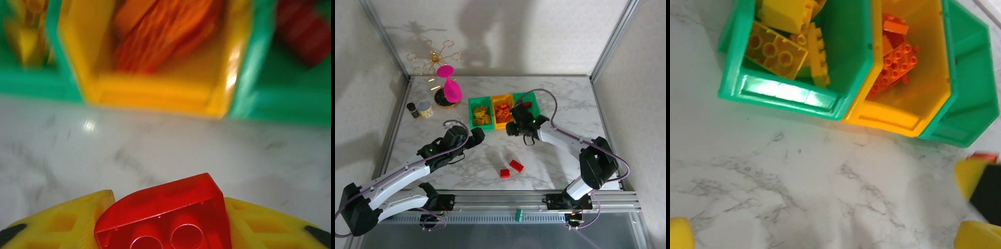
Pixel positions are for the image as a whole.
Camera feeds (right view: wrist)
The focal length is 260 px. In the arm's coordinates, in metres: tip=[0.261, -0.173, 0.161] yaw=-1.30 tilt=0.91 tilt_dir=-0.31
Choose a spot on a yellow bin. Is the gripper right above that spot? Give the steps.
Yellow bin: pixel (895, 119)
Where the gripper would land: (720, 215)
Error right in the image ≈ 0.175 m
Error up in the image ≈ 0.106 m
Image right, in the arm's axes = (cos(yaw), sin(yaw)) = (cos(-1.30), sin(-1.30)) = (0.267, -0.964)
Image up, in the arm's axes = (-sin(yaw), cos(yaw)) = (0.964, 0.267)
Move = error right · image right + error up · image up = 0.175 · (0.267, -0.964) + 0.106 · (0.964, 0.267) = (0.149, -0.140) m
Target = tip + move = (0.261, -0.173) + (0.149, -0.140) = (0.410, -0.313) m
Length of the move = √(0.149² + (-0.140)²) = 0.204 m
Lined up (within 0.02 m)? 0.204 ≥ 0.02, so no
